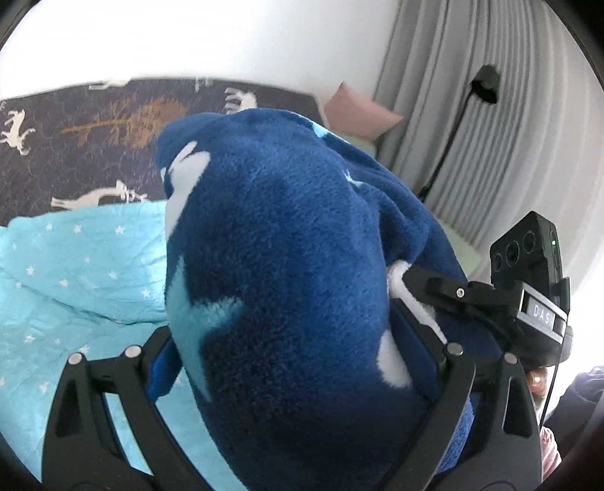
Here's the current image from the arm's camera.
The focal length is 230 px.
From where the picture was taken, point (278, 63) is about eighty-two centimetres away.
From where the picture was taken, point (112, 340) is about twenty-seven centimetres away.
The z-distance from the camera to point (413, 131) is ninety-five centimetres.
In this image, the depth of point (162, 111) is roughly fifty-eight centimetres.
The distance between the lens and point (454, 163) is seventy-eight centimetres.
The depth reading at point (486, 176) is sixty-seven centimetres.
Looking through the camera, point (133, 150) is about fifty-one centimetres away.
